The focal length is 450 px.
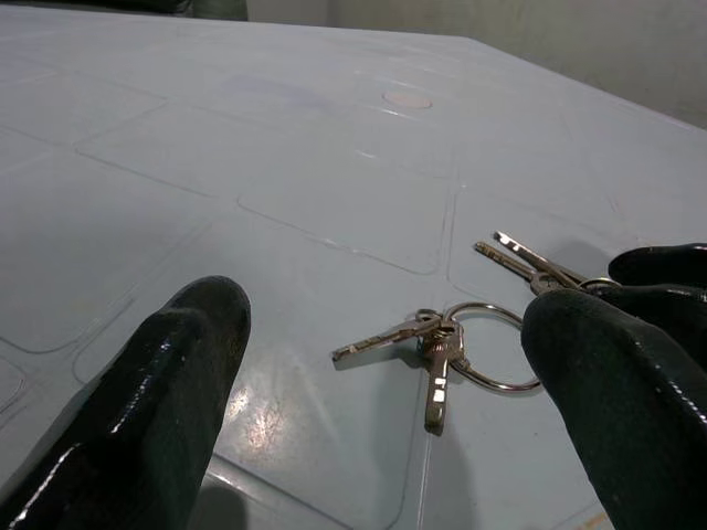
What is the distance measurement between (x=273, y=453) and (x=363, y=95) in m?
0.359

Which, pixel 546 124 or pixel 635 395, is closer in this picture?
pixel 635 395

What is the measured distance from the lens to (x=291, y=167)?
0.262 metres

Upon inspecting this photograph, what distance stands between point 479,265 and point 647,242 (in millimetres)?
114

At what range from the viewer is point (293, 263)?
18.5 centimetres

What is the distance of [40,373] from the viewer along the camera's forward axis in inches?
4.95

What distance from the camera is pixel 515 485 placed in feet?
0.390

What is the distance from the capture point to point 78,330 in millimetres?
140

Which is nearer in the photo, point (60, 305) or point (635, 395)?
point (635, 395)

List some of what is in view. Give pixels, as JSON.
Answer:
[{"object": "large ring", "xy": [504, 385]}]

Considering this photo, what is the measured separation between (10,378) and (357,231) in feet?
0.455

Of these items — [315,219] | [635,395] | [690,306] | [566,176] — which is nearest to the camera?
[635,395]

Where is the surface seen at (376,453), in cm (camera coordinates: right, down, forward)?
(0.4, 5.1, 12.1)

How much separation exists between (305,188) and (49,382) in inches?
5.90

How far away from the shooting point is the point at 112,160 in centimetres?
24.0

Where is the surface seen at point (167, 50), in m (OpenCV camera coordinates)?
(-0.199, -0.219, 0.459)

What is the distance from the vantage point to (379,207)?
0.768 ft

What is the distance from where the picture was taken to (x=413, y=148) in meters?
0.313
